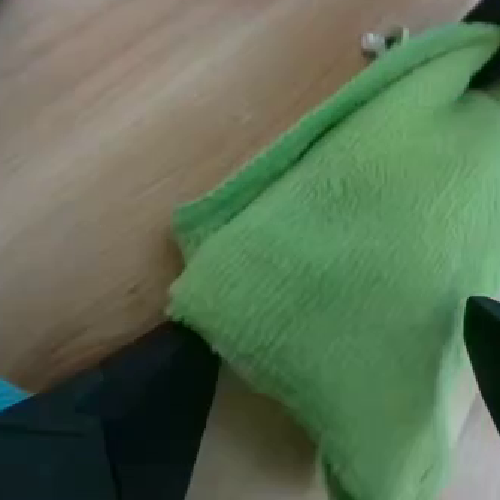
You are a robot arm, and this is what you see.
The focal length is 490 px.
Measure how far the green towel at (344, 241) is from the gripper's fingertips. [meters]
about 0.018 m
